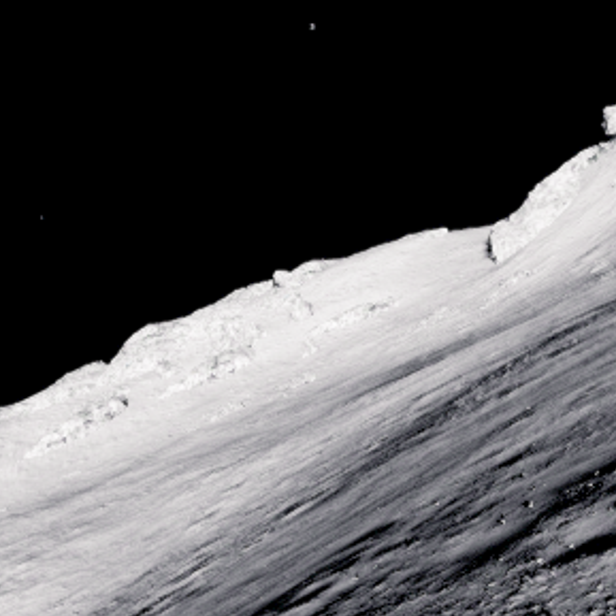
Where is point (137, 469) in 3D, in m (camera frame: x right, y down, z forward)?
(-14.41, 13.67, 55.34)

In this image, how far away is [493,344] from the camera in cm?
3330

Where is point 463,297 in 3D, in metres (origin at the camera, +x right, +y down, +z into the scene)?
(14.98, -0.76, 68.46)

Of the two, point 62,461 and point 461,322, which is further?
point 62,461

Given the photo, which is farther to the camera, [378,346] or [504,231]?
[504,231]

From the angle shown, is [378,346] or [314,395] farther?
[378,346]

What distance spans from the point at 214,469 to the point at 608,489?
1405 inches

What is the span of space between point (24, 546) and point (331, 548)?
37.7 metres

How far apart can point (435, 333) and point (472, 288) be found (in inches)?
427

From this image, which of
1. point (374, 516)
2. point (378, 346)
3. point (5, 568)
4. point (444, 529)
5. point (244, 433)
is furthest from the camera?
point (378, 346)

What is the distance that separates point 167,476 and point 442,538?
40.5 meters

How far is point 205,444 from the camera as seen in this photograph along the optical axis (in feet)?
179

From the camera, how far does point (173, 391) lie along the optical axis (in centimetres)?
7646

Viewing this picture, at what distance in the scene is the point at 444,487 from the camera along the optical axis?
10212 mm

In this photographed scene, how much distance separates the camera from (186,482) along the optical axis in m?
40.1

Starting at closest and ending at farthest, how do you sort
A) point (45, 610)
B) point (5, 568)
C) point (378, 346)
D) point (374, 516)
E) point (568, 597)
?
point (568, 597) → point (374, 516) → point (45, 610) → point (5, 568) → point (378, 346)

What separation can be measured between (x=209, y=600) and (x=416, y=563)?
25.7ft

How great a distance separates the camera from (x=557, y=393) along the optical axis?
12.9 meters

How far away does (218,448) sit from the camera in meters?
48.2

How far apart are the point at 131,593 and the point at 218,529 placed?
13.0 ft

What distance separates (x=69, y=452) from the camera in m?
69.1

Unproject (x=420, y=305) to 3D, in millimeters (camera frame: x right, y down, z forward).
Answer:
(11522, 47, 72393)

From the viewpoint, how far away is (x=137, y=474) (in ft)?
172
